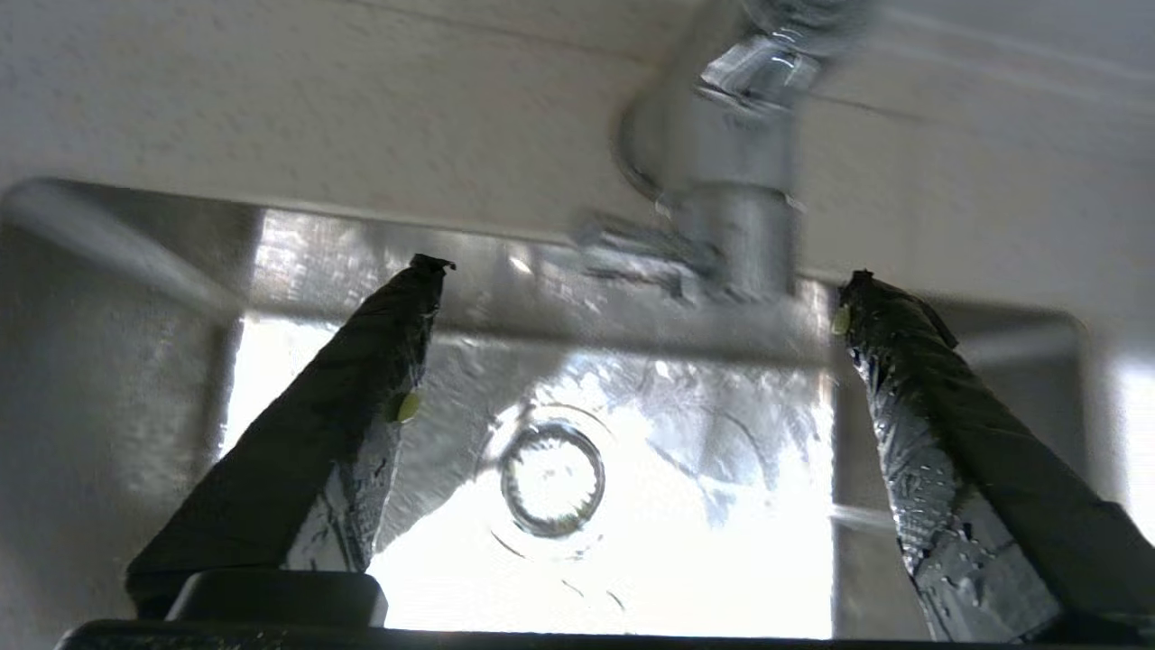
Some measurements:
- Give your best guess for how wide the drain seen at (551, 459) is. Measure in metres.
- Edge to edge, the drain seen at (551, 459) spans 0.078 metres.
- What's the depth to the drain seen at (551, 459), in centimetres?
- The camera is separated from the drain seen at (551, 459) by 44.2 centimetres.
